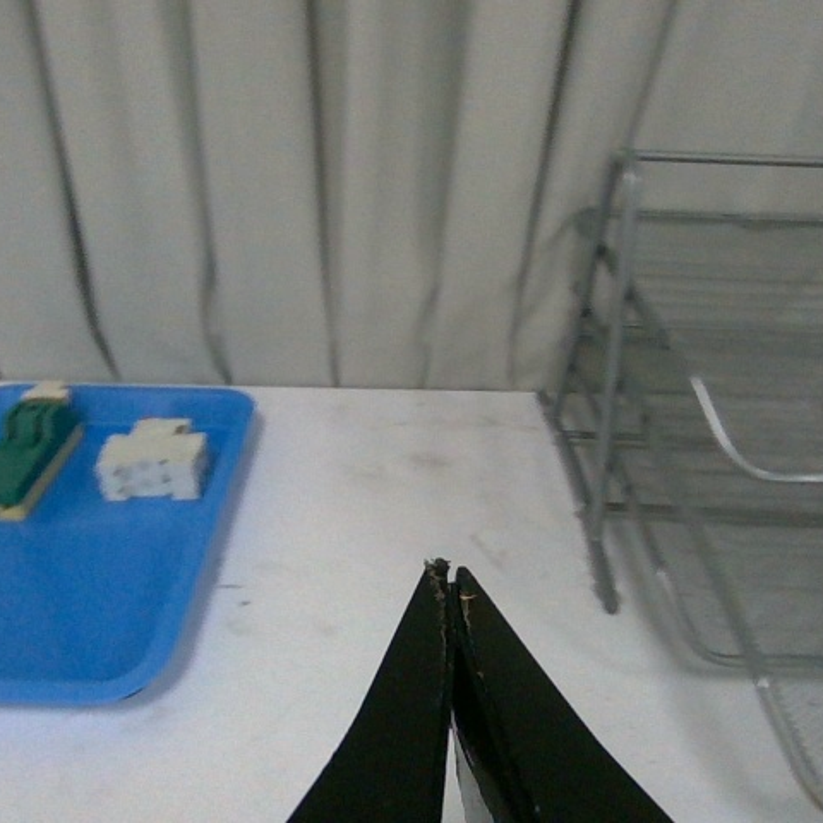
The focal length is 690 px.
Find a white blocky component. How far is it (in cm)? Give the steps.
Position in the image: (156, 462)
Endpoints: (98, 460), (206, 457)
Apparent size = √((206 - 98)² + (460 - 457)²) = 108 px
Physical size ≈ 8.4 cm
Depth = focal length · physical size / apparent size = 690 · 8.4 / 108 = 53.7 cm
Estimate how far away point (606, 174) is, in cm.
51.3
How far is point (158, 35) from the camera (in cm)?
50.1
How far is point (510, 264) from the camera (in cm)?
60.9
